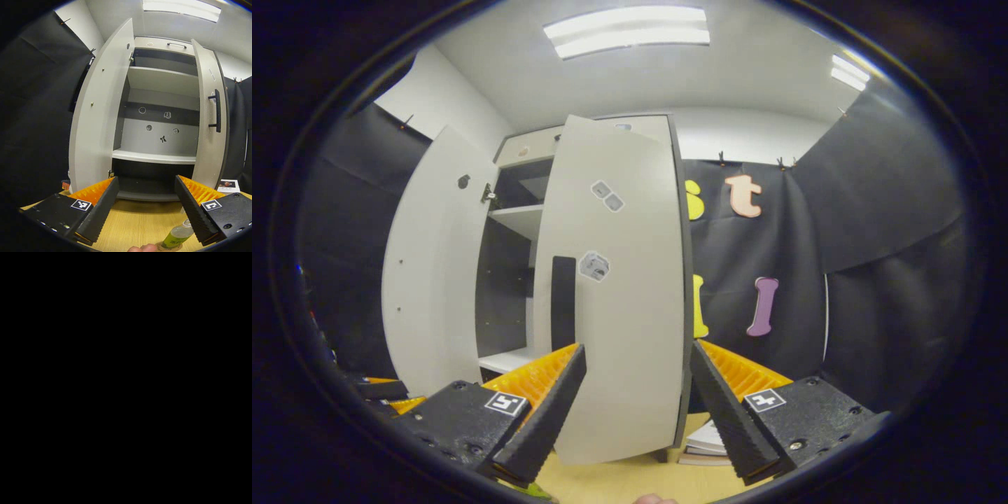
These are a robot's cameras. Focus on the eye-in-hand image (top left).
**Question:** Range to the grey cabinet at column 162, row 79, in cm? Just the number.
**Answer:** 51.7

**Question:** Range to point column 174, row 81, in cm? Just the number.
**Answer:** 50.9

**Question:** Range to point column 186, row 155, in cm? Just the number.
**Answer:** 50.8

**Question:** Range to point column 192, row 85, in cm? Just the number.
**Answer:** 49.3

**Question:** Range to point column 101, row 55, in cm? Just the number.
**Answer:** 18.3

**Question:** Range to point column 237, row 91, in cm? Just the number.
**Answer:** 62.9

